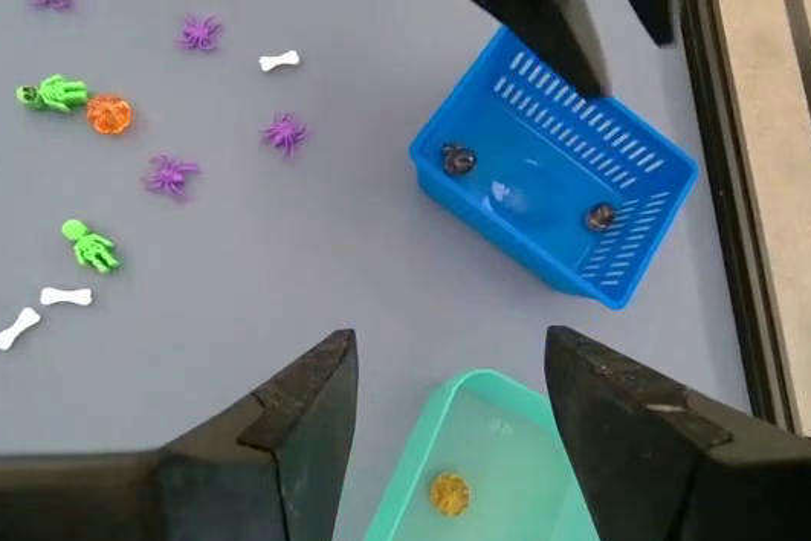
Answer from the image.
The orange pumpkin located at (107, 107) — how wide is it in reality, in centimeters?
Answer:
Approximately 2.4 cm.
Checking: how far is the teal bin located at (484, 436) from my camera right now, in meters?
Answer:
It's 0.310 m away.
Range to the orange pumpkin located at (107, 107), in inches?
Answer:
Looks like 11.7 in.
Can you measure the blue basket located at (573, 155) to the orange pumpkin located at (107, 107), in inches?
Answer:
That's roughly 12.0 in.
